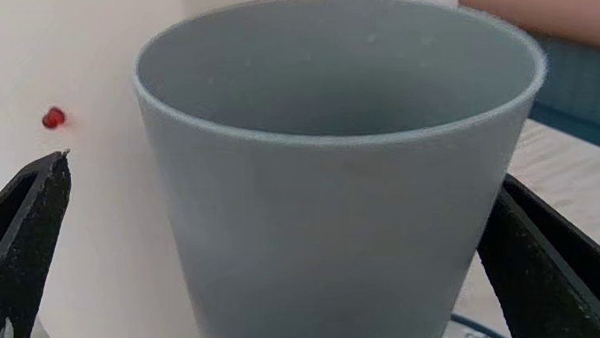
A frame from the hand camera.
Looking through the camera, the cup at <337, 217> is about 7.7 centimeters away.
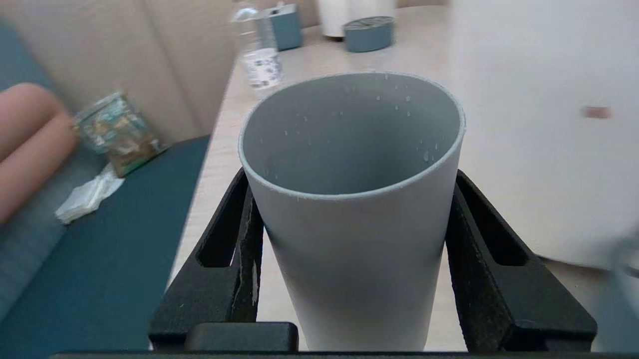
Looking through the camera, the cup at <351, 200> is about 7.2 centimeters away.
